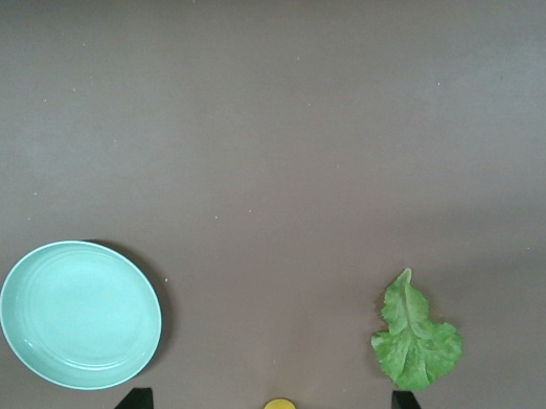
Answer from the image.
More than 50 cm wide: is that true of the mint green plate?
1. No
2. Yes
1

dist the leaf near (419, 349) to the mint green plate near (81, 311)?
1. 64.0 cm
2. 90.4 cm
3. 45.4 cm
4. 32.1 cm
3

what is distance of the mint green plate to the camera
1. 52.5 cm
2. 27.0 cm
1

